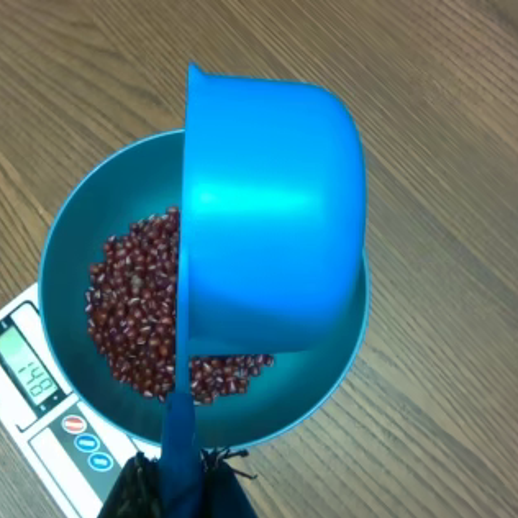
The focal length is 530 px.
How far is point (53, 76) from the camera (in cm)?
40.6
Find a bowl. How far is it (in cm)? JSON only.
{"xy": [127, 190], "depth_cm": 31.1}
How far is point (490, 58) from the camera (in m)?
0.404
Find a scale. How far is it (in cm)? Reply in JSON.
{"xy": [76, 449], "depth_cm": 33.4}
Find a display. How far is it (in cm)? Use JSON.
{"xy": [25, 366], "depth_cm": 34.6}
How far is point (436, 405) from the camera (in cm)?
35.3
